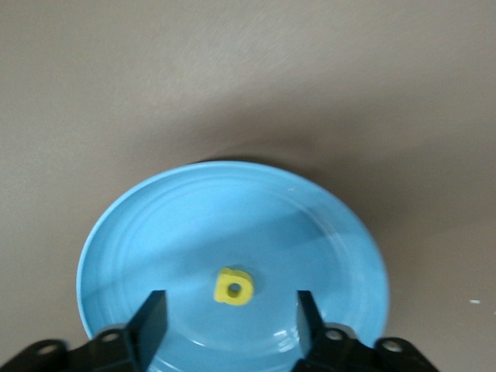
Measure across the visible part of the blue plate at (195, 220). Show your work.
Actual span ≈ 18.5 cm
Opposite edges: (78, 266), (384, 266)
Span in the image = 384 - 78 = 306 px
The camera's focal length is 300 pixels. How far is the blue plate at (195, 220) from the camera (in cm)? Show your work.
Distance = focal length * actual span / span in the image = 300 * 18.5 / 306 = 18.1 cm
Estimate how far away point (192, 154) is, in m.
0.19
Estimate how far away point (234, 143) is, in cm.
18.4
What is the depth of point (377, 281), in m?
0.18
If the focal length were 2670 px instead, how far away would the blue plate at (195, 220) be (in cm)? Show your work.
Distance = focal length * actual span / span in the image = 2670 * 18.5 / 306 = 161.4 cm
